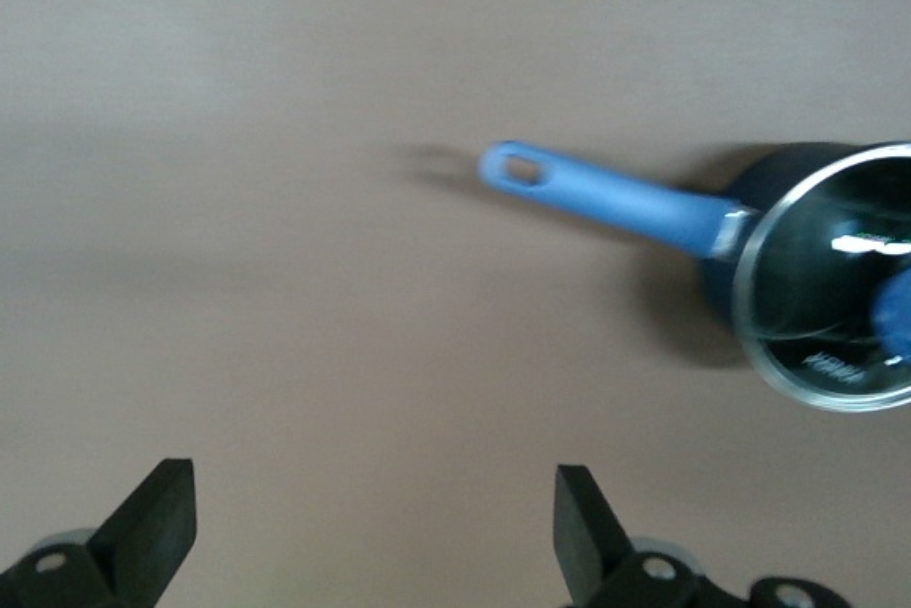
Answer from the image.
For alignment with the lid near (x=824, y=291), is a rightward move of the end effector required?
Yes
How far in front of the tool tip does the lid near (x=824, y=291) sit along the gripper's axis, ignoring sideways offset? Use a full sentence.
Along where the gripper points, the separation between its tips and the lid near (x=824, y=291) is 0.23 meters.
